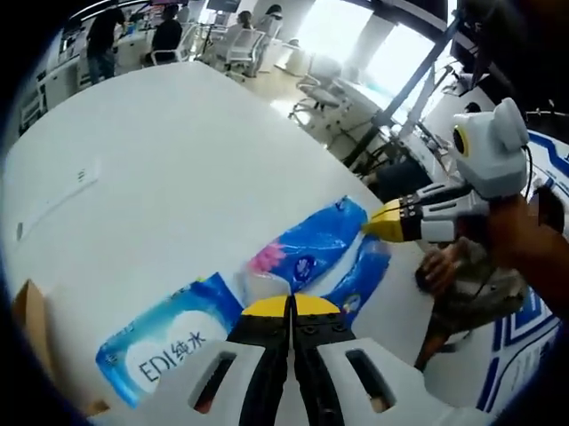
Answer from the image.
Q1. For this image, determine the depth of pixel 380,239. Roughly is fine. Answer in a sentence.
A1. It's about 170 mm away.

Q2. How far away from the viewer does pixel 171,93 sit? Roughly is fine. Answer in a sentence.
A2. Its depth is about 346 mm.

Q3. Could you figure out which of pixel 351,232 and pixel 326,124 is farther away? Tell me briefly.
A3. Farther: pixel 326,124

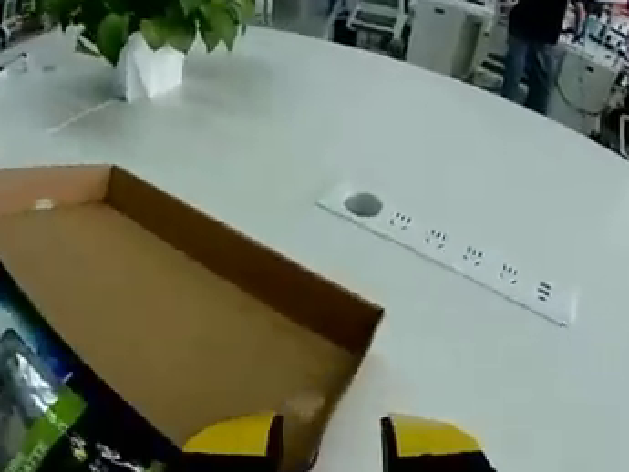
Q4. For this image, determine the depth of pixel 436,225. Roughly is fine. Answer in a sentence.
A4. It's about 398 mm away.

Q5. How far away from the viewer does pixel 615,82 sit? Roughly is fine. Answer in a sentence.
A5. Its depth is about 1906 mm.

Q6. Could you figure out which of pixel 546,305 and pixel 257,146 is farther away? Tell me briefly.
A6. Farther: pixel 257,146

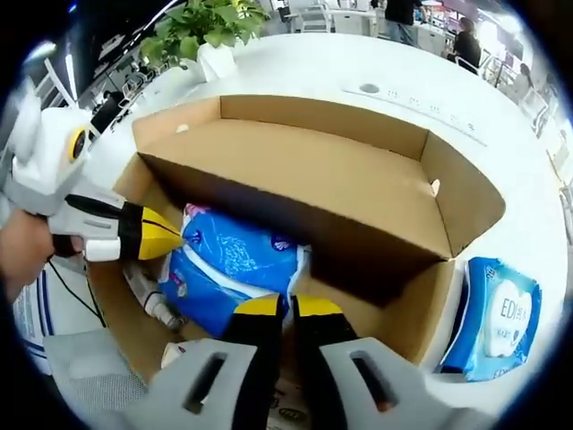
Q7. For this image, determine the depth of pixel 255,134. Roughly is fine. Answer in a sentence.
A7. It's about 186 mm away.

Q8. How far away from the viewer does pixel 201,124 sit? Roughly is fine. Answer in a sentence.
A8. Its depth is about 239 mm.

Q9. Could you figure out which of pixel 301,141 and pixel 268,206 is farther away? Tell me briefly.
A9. Farther: pixel 301,141

